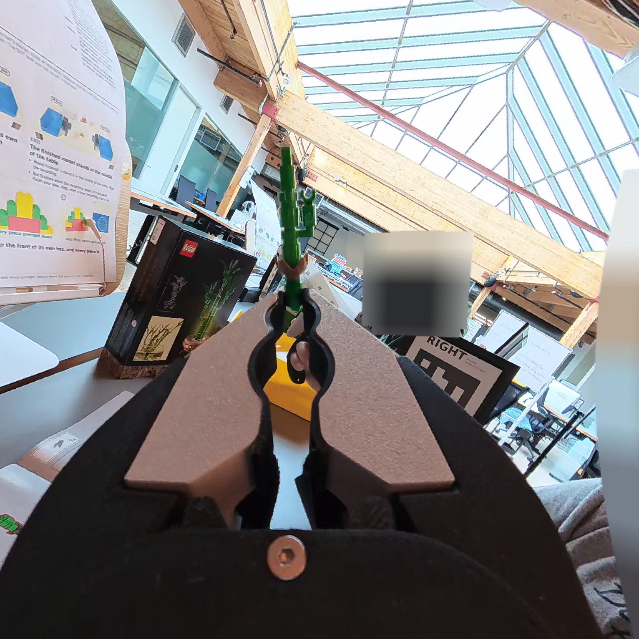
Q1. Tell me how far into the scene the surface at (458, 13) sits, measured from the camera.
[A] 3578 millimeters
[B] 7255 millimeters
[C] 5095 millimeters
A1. [C]

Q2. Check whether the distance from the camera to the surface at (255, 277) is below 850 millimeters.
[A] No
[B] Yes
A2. [A]

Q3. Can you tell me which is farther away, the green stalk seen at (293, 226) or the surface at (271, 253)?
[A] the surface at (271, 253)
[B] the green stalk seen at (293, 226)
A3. [A]

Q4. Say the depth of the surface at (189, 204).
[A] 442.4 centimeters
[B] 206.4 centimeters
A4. [A]

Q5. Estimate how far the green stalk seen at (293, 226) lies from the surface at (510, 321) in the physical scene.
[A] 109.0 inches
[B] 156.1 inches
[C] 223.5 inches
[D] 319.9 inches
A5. [B]

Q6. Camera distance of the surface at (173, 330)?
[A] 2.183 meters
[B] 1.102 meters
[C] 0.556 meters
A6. [C]

